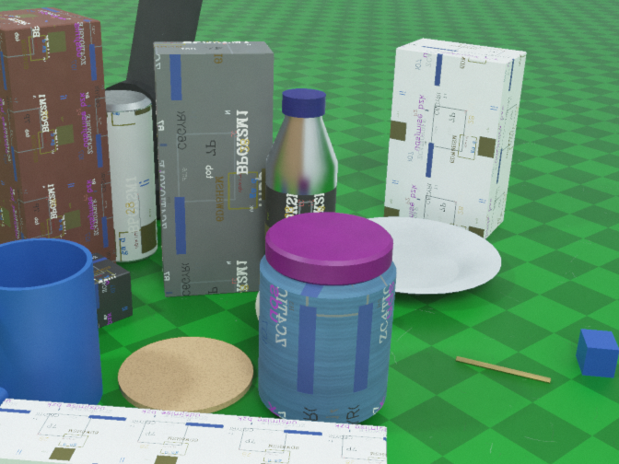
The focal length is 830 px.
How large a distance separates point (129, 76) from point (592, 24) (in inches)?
57.42

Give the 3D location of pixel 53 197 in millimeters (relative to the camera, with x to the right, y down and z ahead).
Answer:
(-185, -25, 597)

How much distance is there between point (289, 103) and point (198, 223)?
0.12m

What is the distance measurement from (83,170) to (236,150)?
0.12 metres

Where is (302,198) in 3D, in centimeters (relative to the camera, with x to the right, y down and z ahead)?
(-0.5, -2.3, 57.1)

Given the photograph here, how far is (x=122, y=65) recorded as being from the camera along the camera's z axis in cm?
134.8

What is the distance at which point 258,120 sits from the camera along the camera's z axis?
1.925 ft

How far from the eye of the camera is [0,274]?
1.621 feet

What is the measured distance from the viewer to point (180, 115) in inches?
22.60

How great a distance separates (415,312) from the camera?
62.0 cm

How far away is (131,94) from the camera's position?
654 millimetres

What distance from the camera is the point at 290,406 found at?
1.568 feet

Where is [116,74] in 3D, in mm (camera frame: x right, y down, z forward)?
(-302, -247, 1293)

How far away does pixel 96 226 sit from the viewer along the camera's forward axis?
2.065 feet

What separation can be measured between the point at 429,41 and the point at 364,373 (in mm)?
388

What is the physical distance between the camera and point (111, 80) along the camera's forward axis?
1254 mm

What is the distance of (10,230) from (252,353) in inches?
8.22
